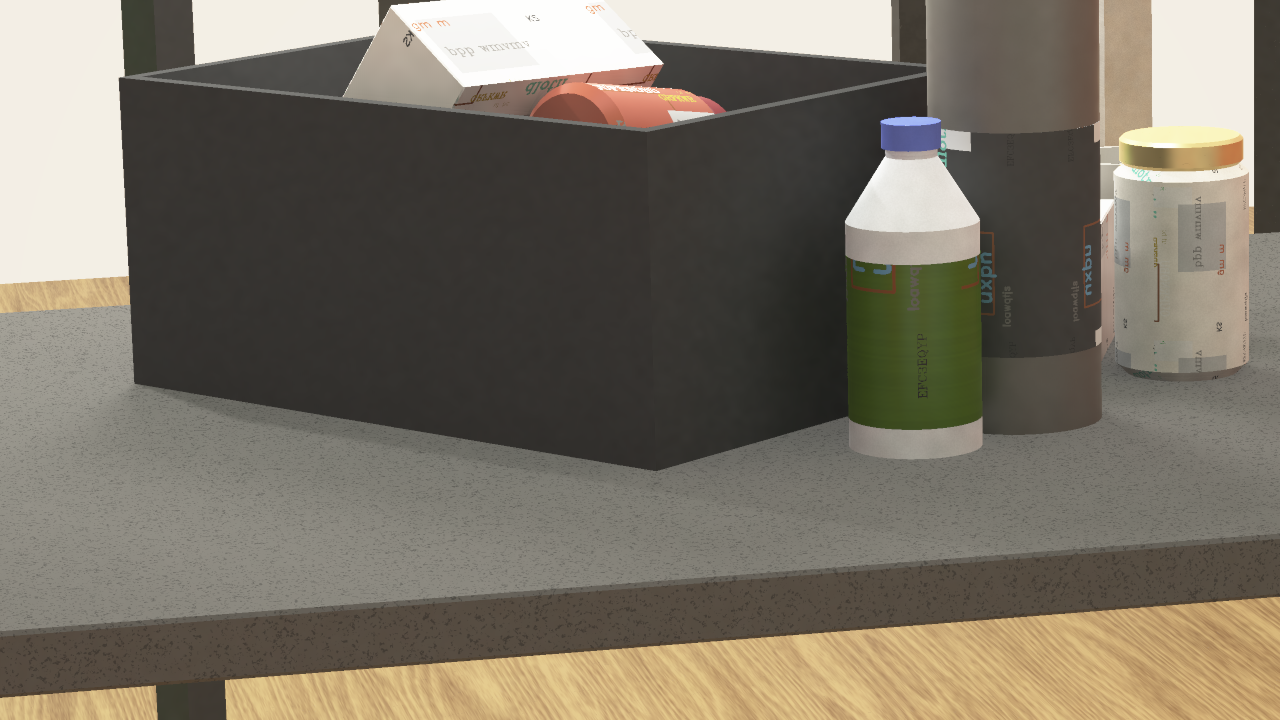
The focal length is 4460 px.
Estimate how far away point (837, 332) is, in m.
2.309
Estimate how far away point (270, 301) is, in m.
2.374
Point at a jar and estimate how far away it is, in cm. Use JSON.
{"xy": [1181, 253], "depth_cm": 236.6}
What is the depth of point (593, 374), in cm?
222.8
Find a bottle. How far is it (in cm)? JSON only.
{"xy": [913, 304], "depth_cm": 220.6}
